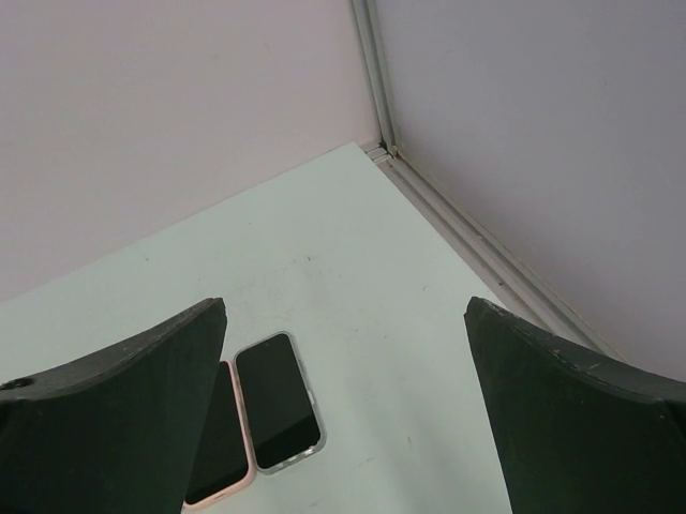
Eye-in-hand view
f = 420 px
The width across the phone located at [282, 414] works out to 7 cm.
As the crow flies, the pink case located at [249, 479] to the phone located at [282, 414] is 7 cm.
